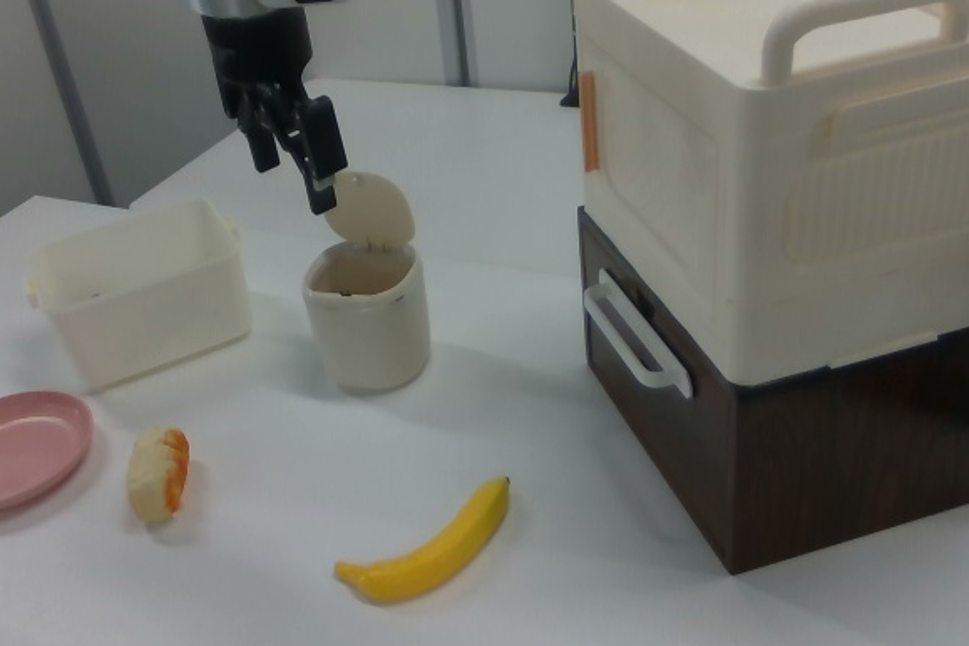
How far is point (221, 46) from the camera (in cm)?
73.9
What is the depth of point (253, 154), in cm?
86.5
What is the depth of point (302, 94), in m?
0.77
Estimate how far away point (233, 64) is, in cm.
74.4
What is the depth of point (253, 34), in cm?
72.6
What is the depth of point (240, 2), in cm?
70.4
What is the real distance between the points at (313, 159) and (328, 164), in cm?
1.5
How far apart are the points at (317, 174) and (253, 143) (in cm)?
11.6
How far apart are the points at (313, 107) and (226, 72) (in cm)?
7.2
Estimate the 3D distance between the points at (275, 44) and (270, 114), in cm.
6.0
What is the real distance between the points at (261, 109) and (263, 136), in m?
0.09
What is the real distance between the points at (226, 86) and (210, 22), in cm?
10.0
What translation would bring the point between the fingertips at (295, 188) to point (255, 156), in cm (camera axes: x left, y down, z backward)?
3.6, -2.9, -1.3
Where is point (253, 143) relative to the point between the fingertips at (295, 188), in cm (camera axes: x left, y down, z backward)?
3.6, -3.9, -0.6
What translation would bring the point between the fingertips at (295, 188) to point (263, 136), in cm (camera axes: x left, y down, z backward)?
2.8, -4.5, -0.9
